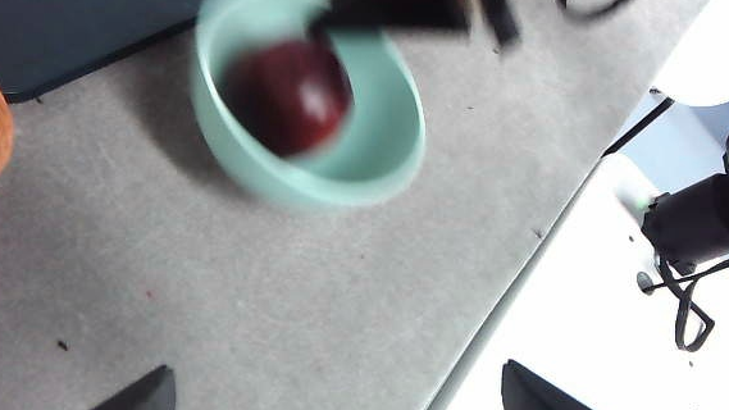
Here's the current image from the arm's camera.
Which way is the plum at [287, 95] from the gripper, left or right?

left

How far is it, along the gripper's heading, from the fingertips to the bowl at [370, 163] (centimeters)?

~22.6cm

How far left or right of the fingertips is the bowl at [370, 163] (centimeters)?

1.7cm right

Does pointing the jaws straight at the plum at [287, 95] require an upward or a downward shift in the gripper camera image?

up

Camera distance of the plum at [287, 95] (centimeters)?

~28.7cm

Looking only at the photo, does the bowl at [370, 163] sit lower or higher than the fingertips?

higher

